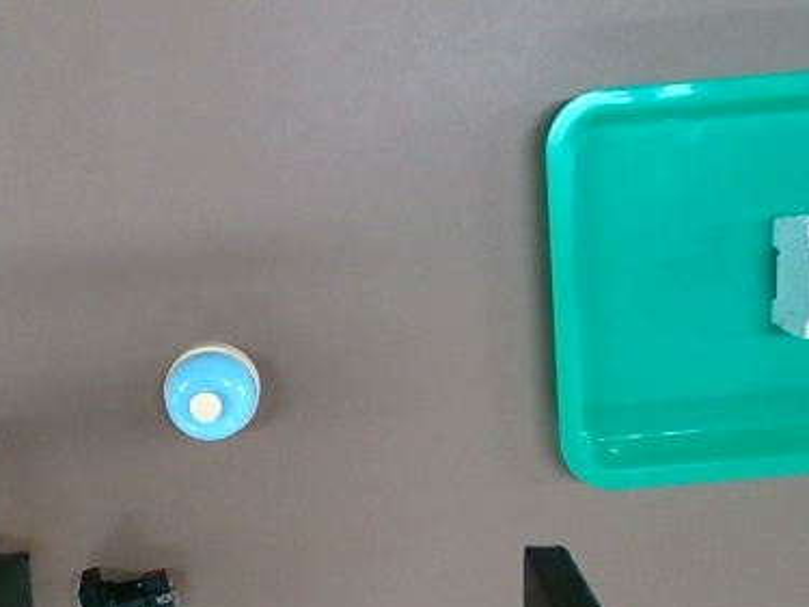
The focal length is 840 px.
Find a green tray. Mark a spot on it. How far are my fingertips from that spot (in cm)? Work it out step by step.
Where the fingertips would meet: at (277, 564), depth: about 16.4 cm
Green tray: at (684, 387), depth: about 57.4 cm
Ahead = object depth - fingertip depth = 57.4 - 16.4 = 41.0 cm
Right of the fingertips: about 25.4 cm
Down from the fingertips: about 2.8 cm
Distance = sqrt(ahead^2 + right^2 + down^2) = sqrt(41.0^2 + 25.4^2 + 2.8^2) = 48.3 cm
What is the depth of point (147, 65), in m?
0.54
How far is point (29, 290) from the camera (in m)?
0.56
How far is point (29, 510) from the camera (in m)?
0.59
